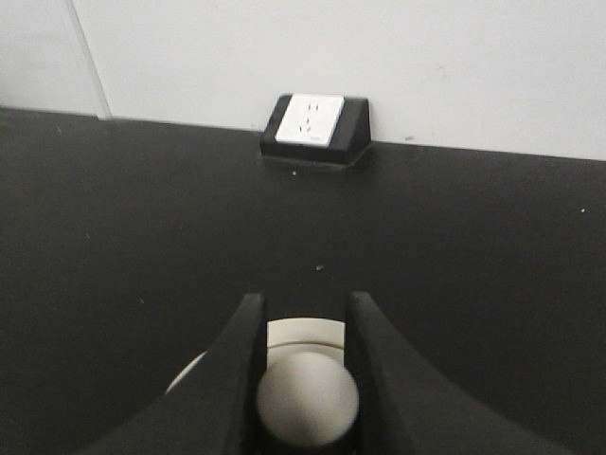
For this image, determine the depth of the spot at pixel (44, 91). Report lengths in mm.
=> 1039
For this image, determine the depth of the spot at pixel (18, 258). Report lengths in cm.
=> 55.1
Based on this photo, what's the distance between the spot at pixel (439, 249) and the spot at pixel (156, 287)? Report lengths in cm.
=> 28.7
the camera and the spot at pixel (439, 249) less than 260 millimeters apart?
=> no
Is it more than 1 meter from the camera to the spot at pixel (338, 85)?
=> no
